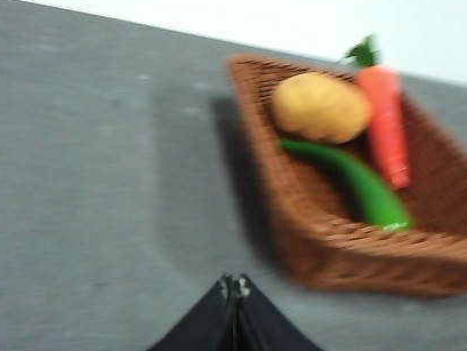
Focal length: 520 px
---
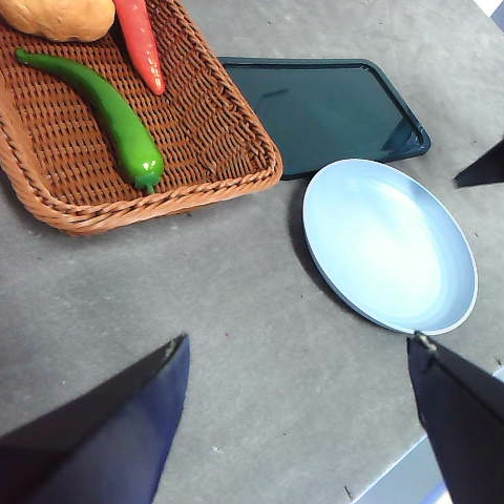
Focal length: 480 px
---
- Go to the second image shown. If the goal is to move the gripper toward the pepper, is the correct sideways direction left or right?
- left
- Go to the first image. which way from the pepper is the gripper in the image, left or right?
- left
